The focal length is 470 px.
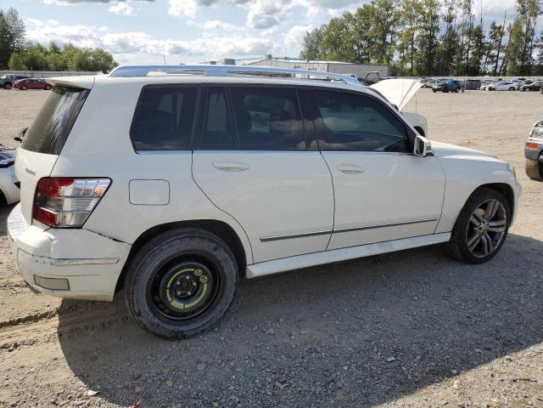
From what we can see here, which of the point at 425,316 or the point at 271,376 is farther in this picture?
the point at 425,316

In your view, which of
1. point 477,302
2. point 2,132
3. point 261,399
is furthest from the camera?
point 2,132

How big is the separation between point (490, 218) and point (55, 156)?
405cm

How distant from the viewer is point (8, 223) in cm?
338

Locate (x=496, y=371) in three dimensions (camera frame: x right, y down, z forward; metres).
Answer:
(1.47, 1.09, 3.04)

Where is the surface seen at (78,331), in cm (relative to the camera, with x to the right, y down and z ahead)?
(-143, 94, 347)

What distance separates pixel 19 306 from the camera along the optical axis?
381 centimetres

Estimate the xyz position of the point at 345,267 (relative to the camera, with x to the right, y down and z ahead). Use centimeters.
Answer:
(74, 63, 465)

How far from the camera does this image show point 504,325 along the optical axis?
358cm

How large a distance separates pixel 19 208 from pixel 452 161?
3.69 m

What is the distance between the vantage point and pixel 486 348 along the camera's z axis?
329 centimetres

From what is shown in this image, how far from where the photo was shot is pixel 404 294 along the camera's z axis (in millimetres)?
4102

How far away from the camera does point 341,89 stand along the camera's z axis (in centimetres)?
392

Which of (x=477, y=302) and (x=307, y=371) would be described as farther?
(x=477, y=302)

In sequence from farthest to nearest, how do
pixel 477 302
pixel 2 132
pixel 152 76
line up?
pixel 2 132 > pixel 477 302 > pixel 152 76

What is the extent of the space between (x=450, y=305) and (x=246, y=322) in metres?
1.71

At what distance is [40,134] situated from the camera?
126 inches

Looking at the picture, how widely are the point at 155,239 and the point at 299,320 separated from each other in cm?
132

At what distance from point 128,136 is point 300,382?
193 centimetres

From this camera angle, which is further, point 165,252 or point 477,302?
point 477,302

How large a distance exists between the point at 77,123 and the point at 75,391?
1.65m

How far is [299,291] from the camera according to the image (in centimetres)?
414

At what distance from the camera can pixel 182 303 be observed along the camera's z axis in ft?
10.9
